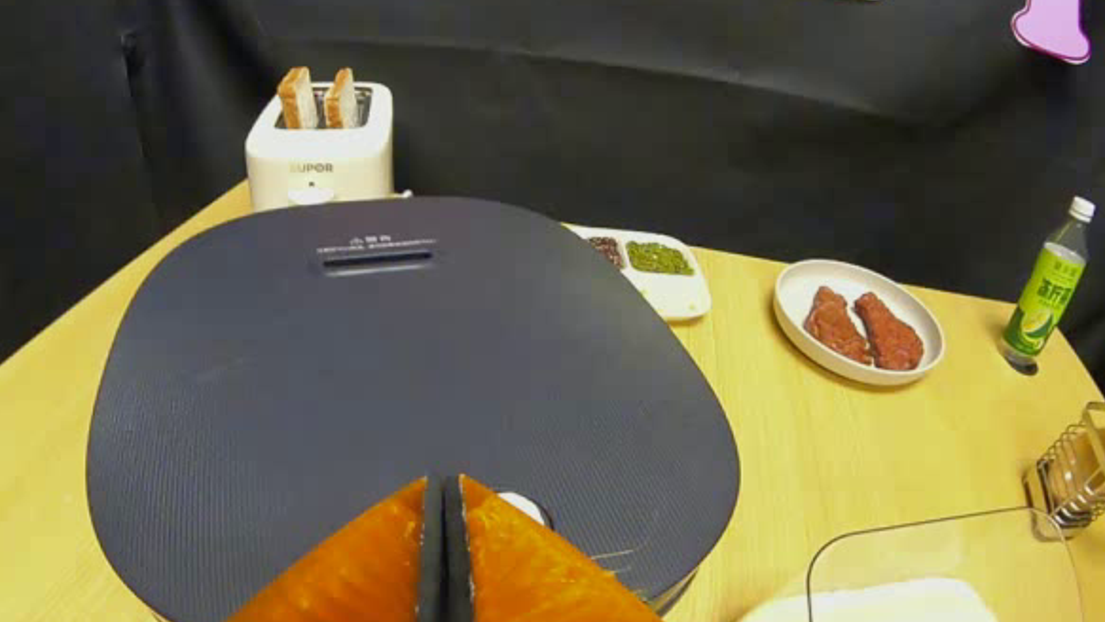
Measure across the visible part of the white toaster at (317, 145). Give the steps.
Real size ~ 12.2 cm
Edges: (245, 153), (392, 137)
Size in the image = sqrt((392 - 245)**2 + (153 - 137)**2) = 148 px
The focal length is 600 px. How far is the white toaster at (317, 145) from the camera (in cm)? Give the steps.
Depth = focal length * real size / size in the image = 600 * 12.2 / 148 = 49.5 cm
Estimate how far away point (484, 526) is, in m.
0.12
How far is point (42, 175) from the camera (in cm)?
70.5
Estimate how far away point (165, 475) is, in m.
0.14
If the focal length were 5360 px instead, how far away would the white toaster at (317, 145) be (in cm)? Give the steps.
Depth = focal length * real size / size in the image = 5360 * 12.2 / 148 = 441.8 cm
